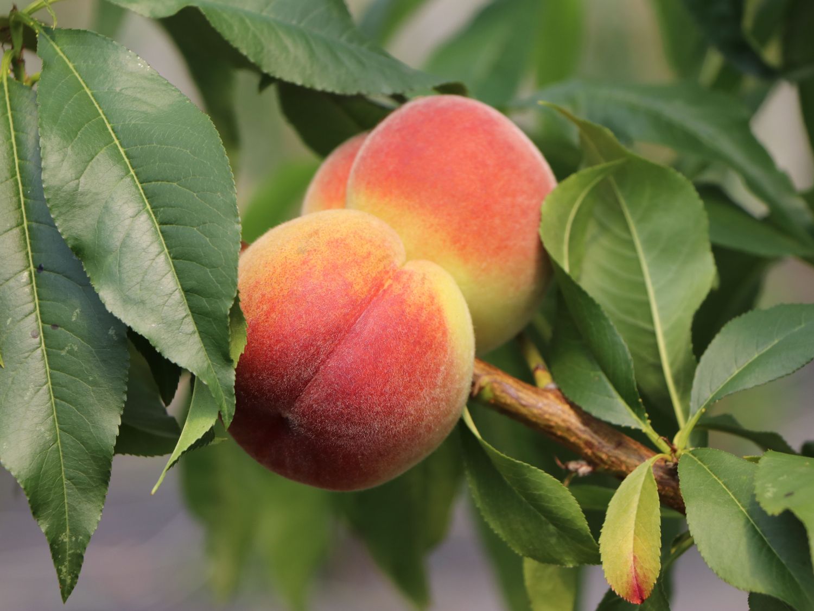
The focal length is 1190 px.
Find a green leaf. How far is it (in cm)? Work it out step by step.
Location: (141, 200)
Endpoints: (70, 31), (229, 419)
Span in the image = sqrt((229 - 70)^2 + (419 - 31)^2) = 419 px
True span ≈ 9.8 cm
Distance from the camera = focal length * true span / span in the image = 1190 * 9.8 / 419 = 27.8 cm
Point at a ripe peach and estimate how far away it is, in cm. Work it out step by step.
Location: (346, 351)
Endpoints: (336, 212), (358, 488)
Span in the image = sqrt((358 - 336)^2 + (488 - 212)^2) = 277 px
True span ≈ 6.9 cm
Distance from the camera = focal length * true span / span in the image = 1190 * 6.9 / 277 = 29.6 cm
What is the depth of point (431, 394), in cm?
29.7
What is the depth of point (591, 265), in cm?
35.5
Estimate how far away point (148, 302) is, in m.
0.272
